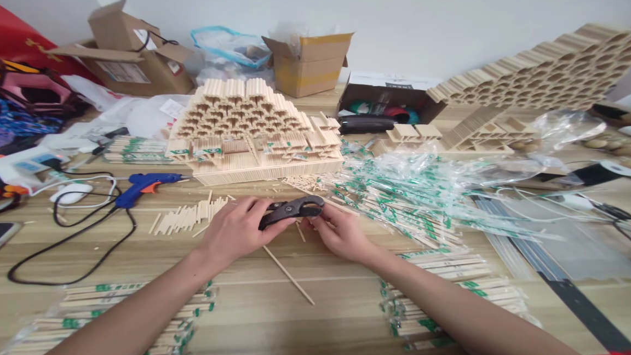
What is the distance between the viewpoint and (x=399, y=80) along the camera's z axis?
56.4 cm

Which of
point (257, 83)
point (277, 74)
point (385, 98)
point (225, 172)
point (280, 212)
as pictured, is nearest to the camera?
point (257, 83)

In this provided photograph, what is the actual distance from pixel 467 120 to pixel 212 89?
53.6 cm

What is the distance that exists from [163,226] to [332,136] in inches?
16.02

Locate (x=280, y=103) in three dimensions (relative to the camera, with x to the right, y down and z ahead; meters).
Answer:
(-0.050, -0.137, 0.244)

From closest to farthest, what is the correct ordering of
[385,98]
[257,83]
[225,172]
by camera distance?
[257,83] → [225,172] → [385,98]

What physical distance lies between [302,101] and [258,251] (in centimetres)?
73.1

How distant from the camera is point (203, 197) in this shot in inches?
14.29

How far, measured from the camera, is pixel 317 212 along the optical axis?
0.913 feet

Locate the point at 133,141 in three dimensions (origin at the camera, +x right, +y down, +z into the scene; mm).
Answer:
(-478, -124, 410)

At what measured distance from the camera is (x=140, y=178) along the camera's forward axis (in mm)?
352

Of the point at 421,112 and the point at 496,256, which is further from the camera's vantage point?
the point at 421,112

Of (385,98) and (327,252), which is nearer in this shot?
(327,252)

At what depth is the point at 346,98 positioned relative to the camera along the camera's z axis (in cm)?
66.5

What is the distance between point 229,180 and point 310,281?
30.7 centimetres

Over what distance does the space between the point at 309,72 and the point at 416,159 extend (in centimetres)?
59.0

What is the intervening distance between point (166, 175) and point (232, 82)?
0.32 meters

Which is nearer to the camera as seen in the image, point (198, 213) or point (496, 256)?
point (198, 213)

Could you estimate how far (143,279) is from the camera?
0.819 feet

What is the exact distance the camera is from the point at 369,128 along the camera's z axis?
64.9 cm

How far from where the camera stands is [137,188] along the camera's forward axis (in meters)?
0.34

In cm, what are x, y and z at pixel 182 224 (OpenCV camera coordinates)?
(-26.2, 12.3, 31.5)

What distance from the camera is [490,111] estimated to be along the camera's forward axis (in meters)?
0.41
